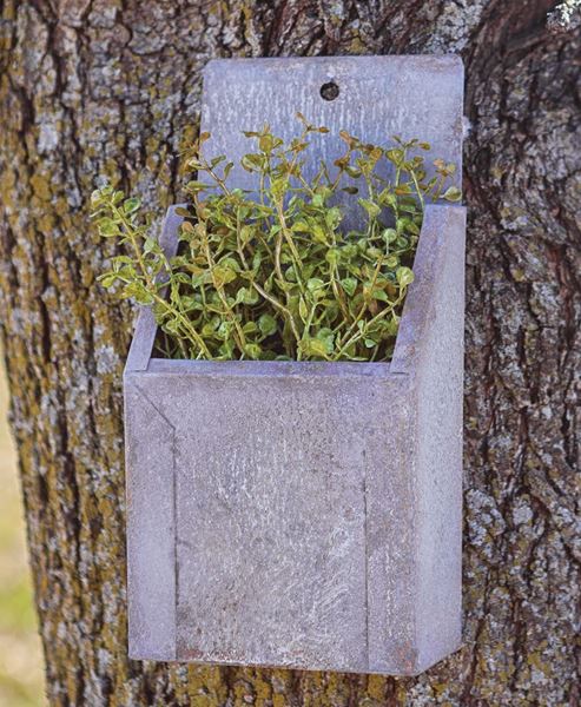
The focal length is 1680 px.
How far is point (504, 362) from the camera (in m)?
0.856
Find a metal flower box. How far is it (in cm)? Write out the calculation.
Location: (309, 443)
Opposite edges: (271, 665), (365, 57)
Size in the image = sqrt((365 - 271)**2 + (665 - 57)**2) = 615 px
Real size ~ 28.8 cm
Distance from the camera = focal length * real size / size in the image = 1680 * 28.8 / 615 = 78.7 cm
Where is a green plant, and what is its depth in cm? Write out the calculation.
Location: (279, 252)
Opposite edges: (106, 284), (456, 199)
Size in the image = sqrt((456 - 106)**2 + (284 - 199)**2) = 360 px
Real size ~ 17.1 cm
Distance from the camera = focal length * real size / size in the image = 1680 * 17.1 / 360 = 79.8 cm
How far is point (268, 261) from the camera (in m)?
0.818
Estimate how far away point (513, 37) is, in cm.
85.8
